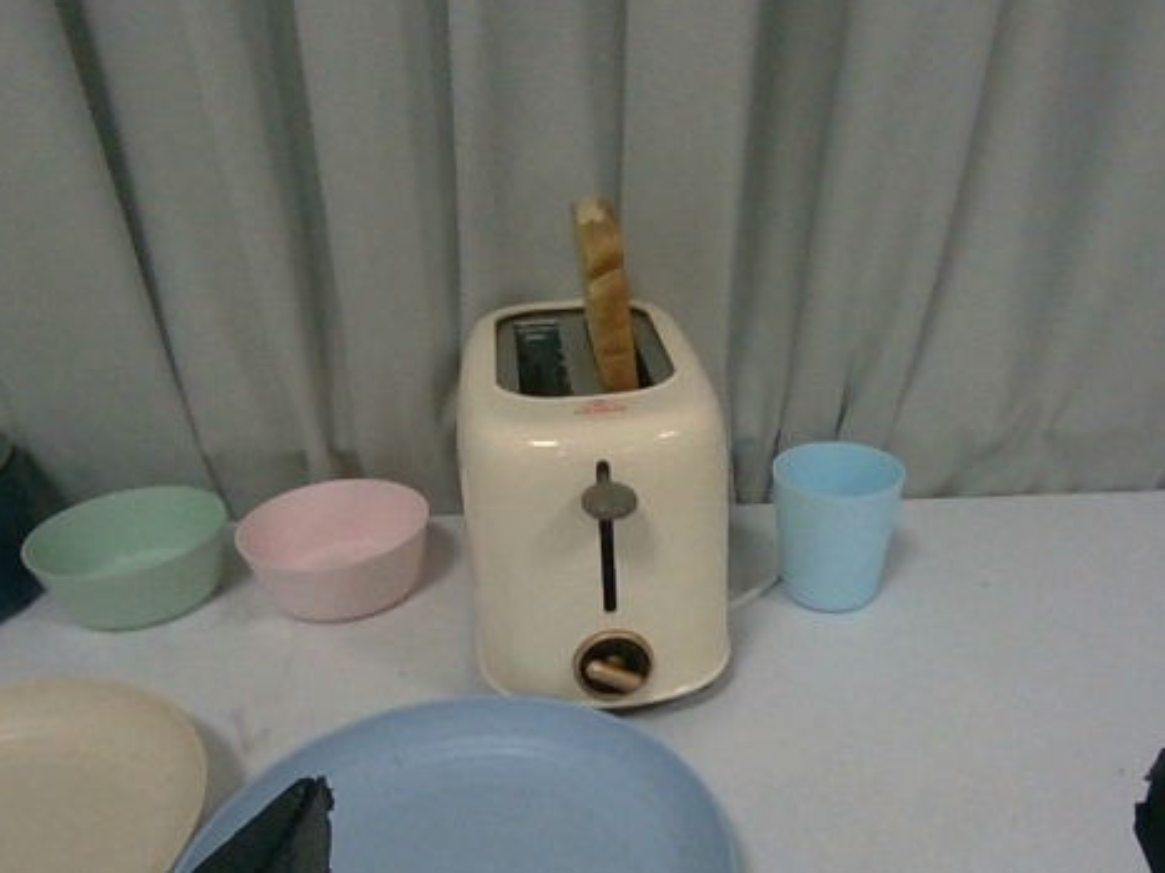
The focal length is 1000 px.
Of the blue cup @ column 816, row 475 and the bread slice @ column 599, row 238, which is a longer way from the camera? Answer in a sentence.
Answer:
That's the blue cup.
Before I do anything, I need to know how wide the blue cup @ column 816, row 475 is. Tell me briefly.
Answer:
Approximately 67 mm.
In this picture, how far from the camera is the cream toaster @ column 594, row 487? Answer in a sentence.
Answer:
The depth is 431 mm.
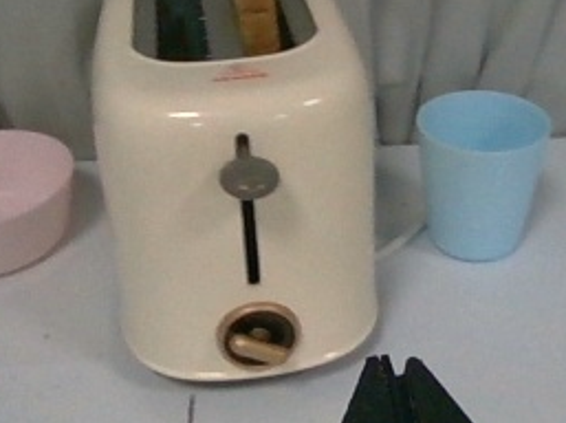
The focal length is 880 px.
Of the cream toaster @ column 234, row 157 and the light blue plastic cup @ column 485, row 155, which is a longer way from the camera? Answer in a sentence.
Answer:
That's the light blue plastic cup.
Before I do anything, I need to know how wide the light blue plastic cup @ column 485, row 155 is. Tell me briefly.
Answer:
Approximately 64 mm.
